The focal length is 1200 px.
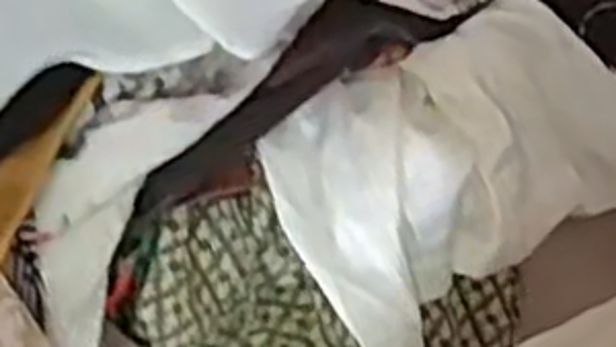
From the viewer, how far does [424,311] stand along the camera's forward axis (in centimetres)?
61.0

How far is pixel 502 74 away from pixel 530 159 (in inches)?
1.86

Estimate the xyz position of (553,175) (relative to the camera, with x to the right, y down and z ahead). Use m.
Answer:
(0.131, 0.001, 0.632)

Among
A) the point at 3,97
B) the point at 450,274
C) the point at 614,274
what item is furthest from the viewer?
the point at 614,274

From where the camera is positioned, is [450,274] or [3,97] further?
[450,274]

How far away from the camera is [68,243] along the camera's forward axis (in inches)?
22.12

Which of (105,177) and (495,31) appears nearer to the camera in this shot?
(105,177)

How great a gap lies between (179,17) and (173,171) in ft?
0.240

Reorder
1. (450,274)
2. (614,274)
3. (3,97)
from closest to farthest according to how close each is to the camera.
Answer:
1. (3,97)
2. (450,274)
3. (614,274)

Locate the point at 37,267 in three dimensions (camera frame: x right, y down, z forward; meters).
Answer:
(-0.122, 0.043, 0.554)

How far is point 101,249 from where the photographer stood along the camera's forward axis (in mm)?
571

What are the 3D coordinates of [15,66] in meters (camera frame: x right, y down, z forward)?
(-0.129, -0.047, 0.546)

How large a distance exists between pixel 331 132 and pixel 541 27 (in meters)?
0.141

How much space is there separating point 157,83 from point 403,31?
0.126m

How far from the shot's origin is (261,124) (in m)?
0.588

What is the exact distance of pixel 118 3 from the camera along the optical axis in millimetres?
563

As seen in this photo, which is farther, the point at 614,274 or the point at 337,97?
the point at 614,274

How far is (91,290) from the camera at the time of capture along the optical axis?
22.34 inches

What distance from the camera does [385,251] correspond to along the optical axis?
0.578m

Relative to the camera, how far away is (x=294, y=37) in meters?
0.600

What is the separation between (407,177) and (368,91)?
0.054 m

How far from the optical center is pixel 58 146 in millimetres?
551

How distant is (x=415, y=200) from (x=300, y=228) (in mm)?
57
